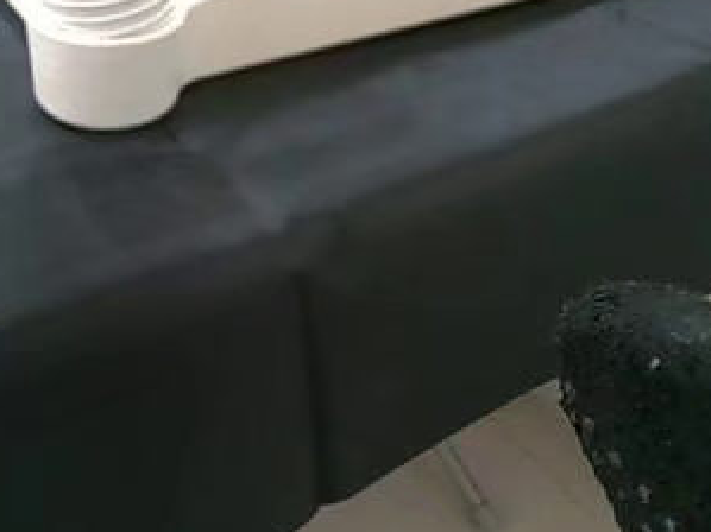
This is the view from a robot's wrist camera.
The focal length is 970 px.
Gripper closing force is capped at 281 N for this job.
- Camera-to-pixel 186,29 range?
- It's about 311 mm away.
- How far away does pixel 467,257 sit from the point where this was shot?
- Looks like 303 mm.
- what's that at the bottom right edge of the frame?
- It's a dark, rough-textured rounded object with light specks, but I can't tell exactly what it is.
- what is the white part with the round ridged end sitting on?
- It's sitting on the black covered surface.
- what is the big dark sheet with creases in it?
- It looks like a black cloth or cover draped over a table.
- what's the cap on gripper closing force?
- The gripper closing force is capped at 281 N.
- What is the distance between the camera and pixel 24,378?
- Maybe 228 mm.
